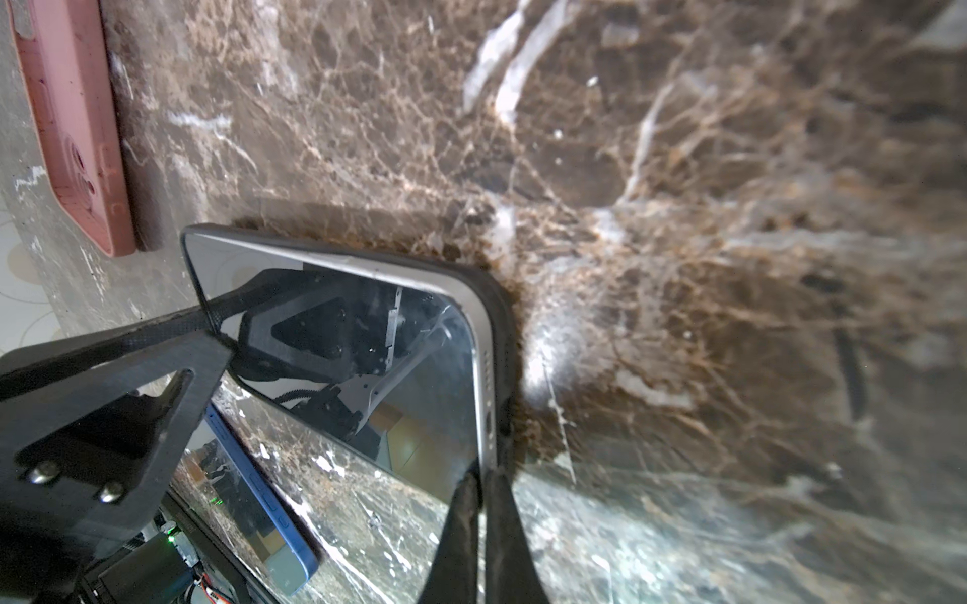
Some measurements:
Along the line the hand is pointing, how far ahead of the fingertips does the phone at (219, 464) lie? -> 3.7 in
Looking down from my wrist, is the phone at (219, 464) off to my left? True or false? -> true
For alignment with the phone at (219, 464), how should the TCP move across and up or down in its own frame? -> left: 6.8 in and down: 4.1 in
